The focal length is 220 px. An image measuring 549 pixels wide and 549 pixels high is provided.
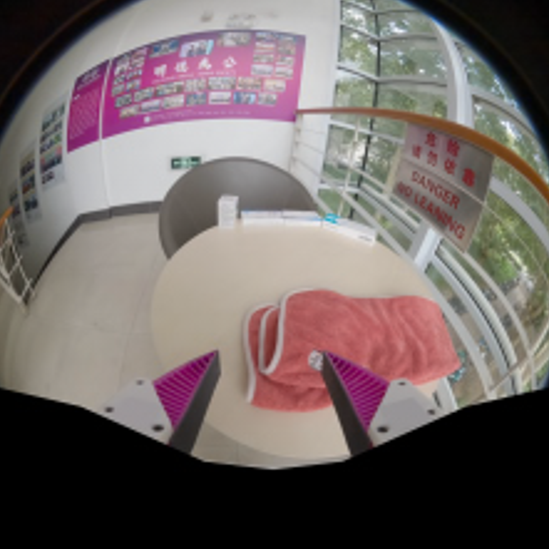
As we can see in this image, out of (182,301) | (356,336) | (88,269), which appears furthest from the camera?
(88,269)

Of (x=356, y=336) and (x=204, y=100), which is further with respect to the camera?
(x=204, y=100)

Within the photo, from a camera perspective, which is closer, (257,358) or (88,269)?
(257,358)

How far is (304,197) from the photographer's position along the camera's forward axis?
1115 mm

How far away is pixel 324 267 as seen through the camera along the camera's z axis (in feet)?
1.48

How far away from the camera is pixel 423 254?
1.41 meters

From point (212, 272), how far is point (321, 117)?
225.9cm

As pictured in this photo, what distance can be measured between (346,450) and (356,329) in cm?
17.8

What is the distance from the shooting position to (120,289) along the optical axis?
50.35 inches

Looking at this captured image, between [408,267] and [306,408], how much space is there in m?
0.45

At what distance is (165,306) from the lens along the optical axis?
326mm

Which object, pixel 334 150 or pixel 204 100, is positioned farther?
pixel 334 150

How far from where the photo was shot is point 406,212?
1.95 meters

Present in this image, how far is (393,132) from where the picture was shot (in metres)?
1.70

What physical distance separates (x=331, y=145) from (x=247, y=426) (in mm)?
2660

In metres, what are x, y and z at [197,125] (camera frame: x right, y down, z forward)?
(-0.783, -1.515, 1.721)

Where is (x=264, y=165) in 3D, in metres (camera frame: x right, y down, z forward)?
(-0.055, -0.607, 1.101)

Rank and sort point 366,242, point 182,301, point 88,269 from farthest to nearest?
point 88,269, point 366,242, point 182,301

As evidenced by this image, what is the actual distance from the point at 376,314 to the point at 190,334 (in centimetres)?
29.5

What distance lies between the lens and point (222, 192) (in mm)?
1061

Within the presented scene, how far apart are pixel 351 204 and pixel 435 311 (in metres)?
0.82

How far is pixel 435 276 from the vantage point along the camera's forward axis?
1504 millimetres

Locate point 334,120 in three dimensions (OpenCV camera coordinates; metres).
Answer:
(0.673, -1.727, 1.918)
